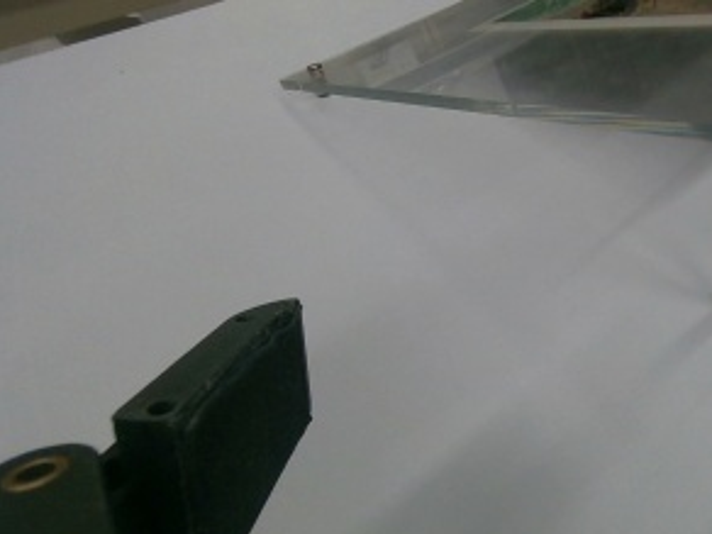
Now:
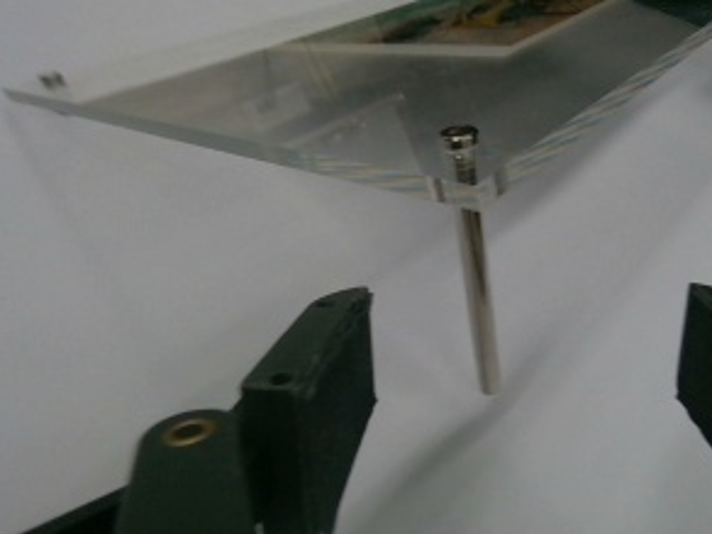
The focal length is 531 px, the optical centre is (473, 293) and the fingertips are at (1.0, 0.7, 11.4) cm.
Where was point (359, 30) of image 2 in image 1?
[561, 6]
